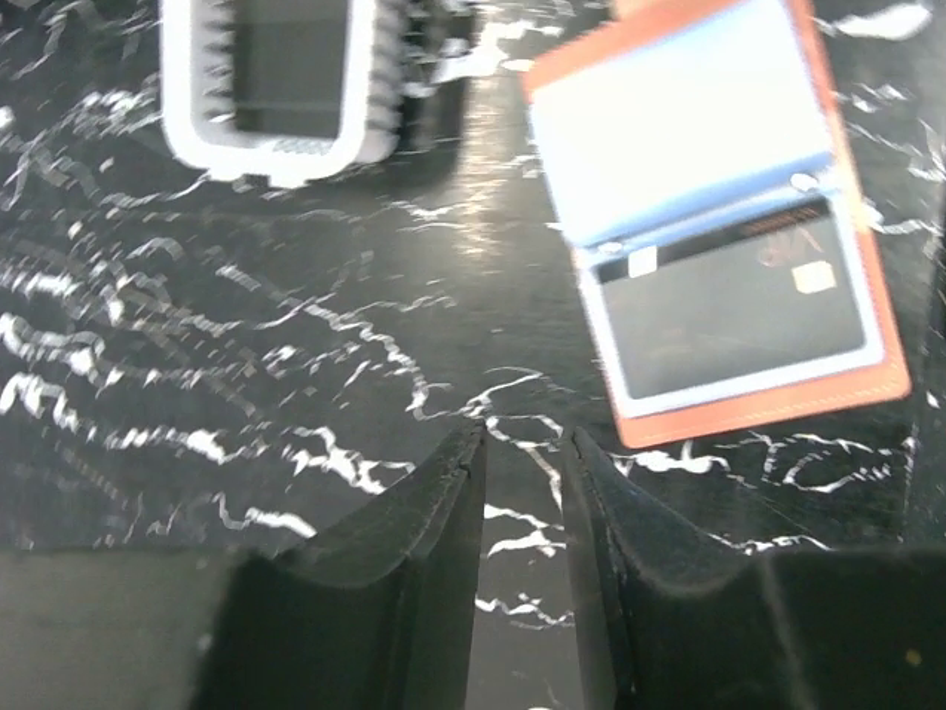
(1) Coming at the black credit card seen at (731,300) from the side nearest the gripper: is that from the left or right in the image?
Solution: left
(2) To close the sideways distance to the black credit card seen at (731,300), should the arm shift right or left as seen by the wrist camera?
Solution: right
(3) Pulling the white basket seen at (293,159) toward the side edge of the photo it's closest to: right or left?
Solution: left
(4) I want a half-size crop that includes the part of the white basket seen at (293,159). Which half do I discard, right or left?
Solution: right
